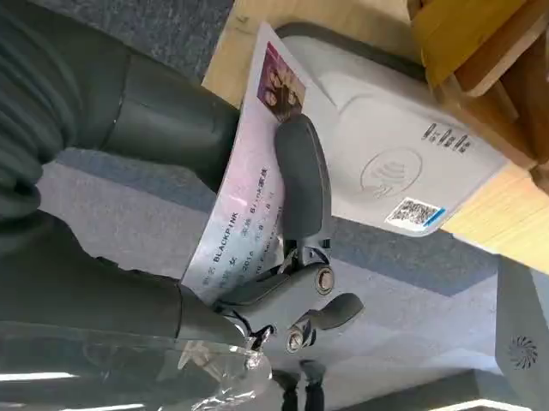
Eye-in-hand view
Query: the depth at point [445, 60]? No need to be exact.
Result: approximately 4 inches
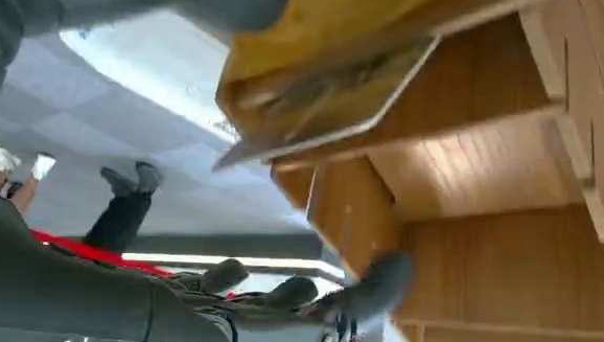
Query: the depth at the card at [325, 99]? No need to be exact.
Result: approximately 5 inches
